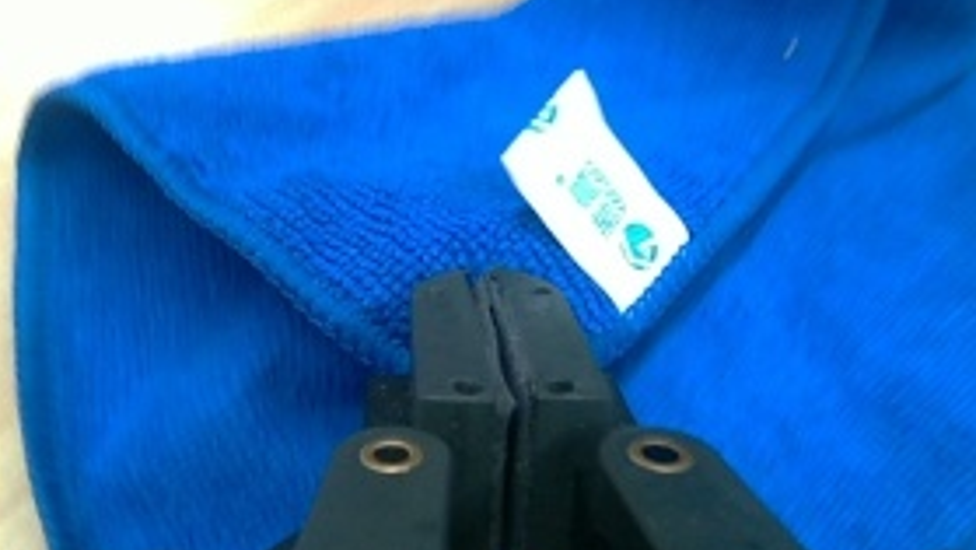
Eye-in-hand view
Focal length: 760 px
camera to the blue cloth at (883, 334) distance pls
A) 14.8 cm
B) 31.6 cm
A
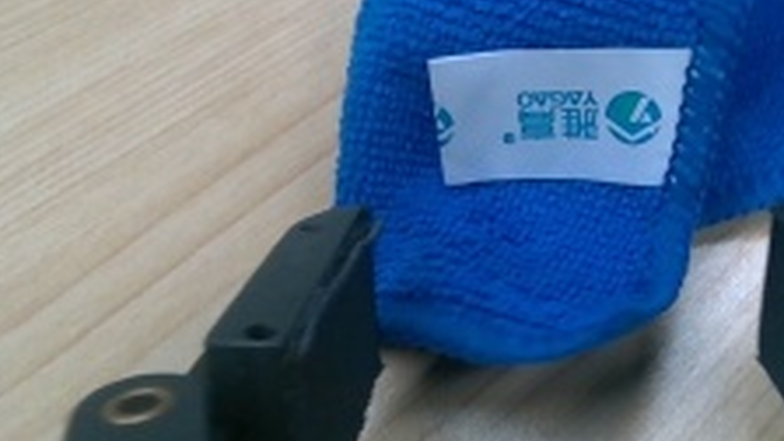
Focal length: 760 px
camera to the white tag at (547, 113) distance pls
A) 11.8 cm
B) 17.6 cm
A
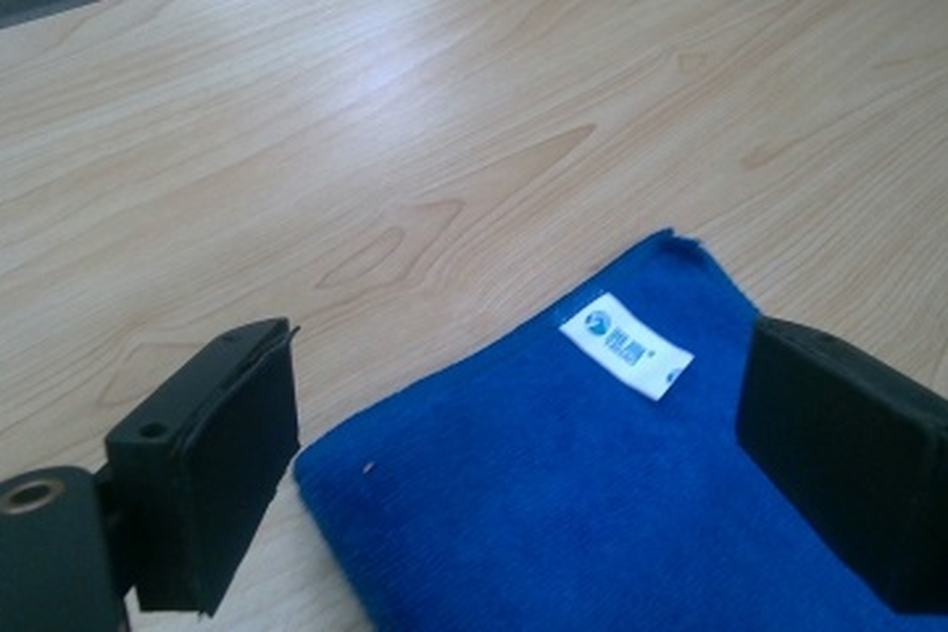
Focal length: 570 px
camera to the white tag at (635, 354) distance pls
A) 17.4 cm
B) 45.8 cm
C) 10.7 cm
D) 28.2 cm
A
